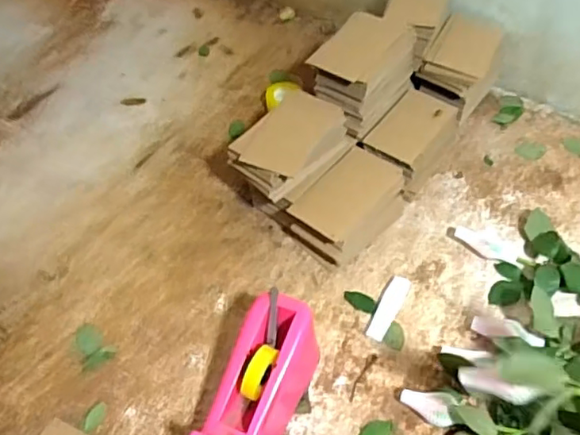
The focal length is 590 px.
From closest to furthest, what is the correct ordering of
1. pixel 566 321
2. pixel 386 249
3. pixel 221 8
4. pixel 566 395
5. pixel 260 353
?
pixel 566 395, pixel 260 353, pixel 566 321, pixel 386 249, pixel 221 8

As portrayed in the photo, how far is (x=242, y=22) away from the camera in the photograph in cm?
112.7

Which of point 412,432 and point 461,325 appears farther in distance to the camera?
point 461,325

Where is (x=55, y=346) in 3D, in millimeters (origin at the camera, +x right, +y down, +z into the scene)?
(-279, 153, 725)

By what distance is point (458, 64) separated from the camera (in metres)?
0.861

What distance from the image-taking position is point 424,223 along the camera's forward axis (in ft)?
2.728

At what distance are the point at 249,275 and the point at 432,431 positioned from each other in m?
0.296

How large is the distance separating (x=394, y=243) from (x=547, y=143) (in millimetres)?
317

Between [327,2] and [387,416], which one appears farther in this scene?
[327,2]

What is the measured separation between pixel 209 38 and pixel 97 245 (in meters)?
0.471

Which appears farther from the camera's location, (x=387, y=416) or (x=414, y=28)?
(x=414, y=28)

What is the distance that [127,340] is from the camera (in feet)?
2.392

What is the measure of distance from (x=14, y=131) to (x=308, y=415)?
65.6cm

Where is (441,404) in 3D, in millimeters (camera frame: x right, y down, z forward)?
(164, 201, 636)

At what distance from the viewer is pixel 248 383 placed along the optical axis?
60.2cm

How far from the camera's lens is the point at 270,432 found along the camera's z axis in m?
0.623

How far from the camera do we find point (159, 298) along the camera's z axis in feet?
2.507

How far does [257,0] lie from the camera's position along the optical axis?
119.1 cm

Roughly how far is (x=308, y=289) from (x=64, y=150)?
0.451 meters

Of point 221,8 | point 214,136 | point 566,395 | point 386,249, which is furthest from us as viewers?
point 221,8

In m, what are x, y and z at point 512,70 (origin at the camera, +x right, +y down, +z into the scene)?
(0.369, -0.244, 0.965)

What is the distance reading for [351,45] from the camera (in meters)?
0.803

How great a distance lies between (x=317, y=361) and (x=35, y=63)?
0.764 metres
